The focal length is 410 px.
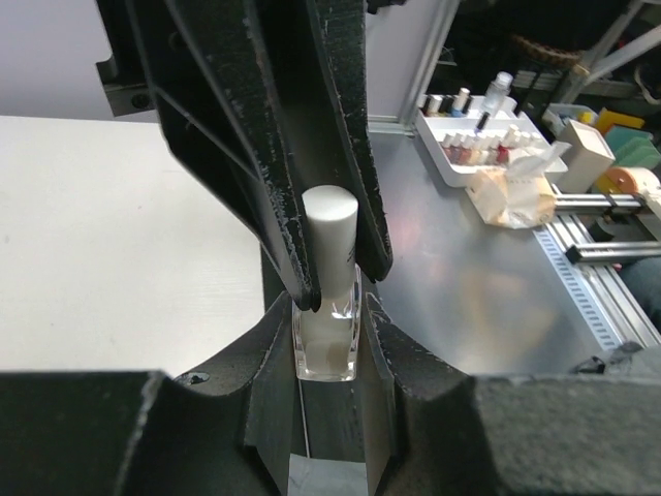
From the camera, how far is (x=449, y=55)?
209.3cm

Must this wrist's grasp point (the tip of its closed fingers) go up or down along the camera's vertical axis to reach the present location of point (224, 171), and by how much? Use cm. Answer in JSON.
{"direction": "up", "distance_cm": 4.4}

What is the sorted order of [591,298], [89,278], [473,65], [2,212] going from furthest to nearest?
[473,65] > [591,298] > [2,212] > [89,278]

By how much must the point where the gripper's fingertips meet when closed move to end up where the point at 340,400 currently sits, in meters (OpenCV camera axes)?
(0.011, 0.161, 0.344)

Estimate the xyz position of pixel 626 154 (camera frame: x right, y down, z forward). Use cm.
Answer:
(164.9, -56.0, 224.9)

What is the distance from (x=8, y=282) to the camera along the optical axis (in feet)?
1.68

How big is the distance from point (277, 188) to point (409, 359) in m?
0.05

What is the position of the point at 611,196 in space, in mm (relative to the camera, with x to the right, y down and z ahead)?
(578, -119, 831)

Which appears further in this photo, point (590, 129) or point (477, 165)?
point (590, 129)

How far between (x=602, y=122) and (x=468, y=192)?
87.19 inches

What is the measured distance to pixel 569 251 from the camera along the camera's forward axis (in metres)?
0.72

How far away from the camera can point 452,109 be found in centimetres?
88.5

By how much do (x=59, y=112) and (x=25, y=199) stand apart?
260 mm

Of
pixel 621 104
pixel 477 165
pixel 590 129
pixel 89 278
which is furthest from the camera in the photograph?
pixel 621 104

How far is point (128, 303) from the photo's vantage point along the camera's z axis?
526 millimetres

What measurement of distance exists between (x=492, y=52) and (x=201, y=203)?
184.6 cm

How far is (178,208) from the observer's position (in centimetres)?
63.9

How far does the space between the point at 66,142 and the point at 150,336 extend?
413 mm

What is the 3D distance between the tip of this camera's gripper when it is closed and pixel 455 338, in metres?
0.48

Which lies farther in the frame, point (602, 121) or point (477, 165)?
point (602, 121)

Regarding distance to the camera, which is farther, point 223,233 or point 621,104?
point 621,104

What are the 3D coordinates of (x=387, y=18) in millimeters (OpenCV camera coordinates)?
(99, -426, 726)

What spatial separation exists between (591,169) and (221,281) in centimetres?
229.7

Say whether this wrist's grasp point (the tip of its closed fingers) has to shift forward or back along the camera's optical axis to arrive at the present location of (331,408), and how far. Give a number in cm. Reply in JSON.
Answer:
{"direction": "forward", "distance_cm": 33.6}

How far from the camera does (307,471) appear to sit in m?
0.39

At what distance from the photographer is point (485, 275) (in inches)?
26.19

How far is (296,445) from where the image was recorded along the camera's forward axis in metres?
0.46
